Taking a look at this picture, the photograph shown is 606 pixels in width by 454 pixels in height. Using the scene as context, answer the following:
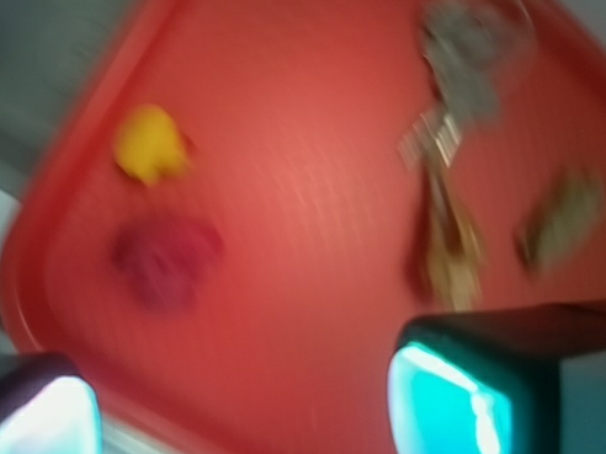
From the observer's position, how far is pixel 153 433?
18.1 centimetres

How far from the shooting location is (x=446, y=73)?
21.7cm

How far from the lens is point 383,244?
0.214m

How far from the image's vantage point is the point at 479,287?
225mm

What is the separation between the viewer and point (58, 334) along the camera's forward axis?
177 mm

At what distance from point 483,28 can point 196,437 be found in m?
0.254

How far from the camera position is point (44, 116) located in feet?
0.773

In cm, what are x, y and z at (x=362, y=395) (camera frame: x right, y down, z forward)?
(3.2, 8.8, 21.3)

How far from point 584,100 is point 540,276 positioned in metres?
0.103

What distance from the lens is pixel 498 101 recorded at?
0.734 feet

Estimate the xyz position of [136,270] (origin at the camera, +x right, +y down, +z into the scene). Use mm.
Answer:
(-80, 21, 187)

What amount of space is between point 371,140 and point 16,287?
0.603 feet

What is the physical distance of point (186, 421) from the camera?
0.624 feet

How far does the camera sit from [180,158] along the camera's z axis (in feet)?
0.576

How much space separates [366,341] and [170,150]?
0.444 ft

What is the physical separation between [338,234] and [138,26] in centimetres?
13.6

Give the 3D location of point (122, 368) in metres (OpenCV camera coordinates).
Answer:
(-0.088, 0.070, 0.188)

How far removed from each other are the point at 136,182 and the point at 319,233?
0.093 m
